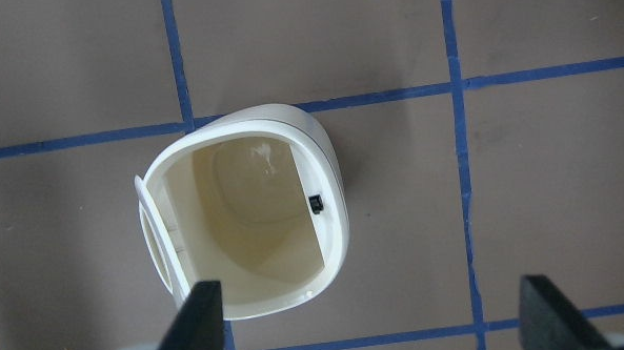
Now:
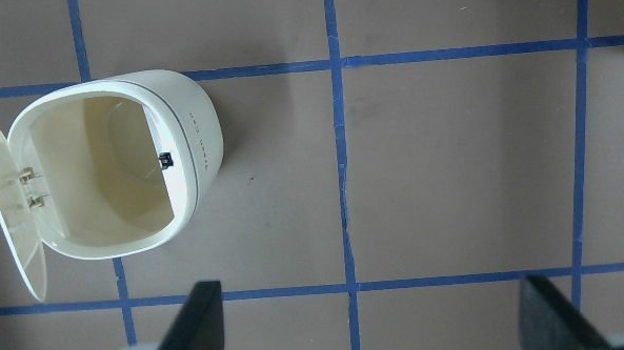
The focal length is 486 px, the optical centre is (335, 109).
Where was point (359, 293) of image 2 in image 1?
[487, 334]
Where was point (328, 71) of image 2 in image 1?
[449, 95]
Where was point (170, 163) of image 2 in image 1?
[321, 206]
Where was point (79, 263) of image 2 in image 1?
hidden
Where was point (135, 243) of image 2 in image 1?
[284, 297]
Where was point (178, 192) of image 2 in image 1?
[328, 238]
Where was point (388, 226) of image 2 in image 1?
[518, 259]
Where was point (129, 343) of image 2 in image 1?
out of view
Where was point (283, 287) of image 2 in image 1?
[404, 332]
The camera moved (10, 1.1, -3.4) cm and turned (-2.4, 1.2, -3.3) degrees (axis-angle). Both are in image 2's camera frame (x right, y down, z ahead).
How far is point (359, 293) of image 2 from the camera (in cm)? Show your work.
In image 1: (487, 334)
Lens distortion: small
Without the rotation = (487, 334) rotated by (2.4, -1.2, 3.3) degrees = (461, 316)
Parallax in x = 461 - 359 = 102 px
Pixels from centre = 461 - 335 = 126 px
Depth = (focal length * move right - pixels from centre * move ahead) / parallax = (486 * 10 - 126 * (-3.4)) / 102 = (4860 - (-428.4)) / 102 = 5288.4 / 102 = 51.8 cm
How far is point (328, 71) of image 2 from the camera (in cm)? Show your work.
In image 1: (449, 95)
Lens distortion: small
Without the rotation = (449, 95) rotated by (2.4, -1.2, 3.3) degrees = (440, 81)
Parallax in x = 440 - 328 = 112 px
Pixels from centre = 440 - 335 = 105 px
Depth = (focal length * move right - pixels from centre * move ahead) / parallax = (486 * 10 - 105 * (-3.4)) / 112 = (4860 - (-357)) / 112 = 5217 / 112 = 46.6 cm
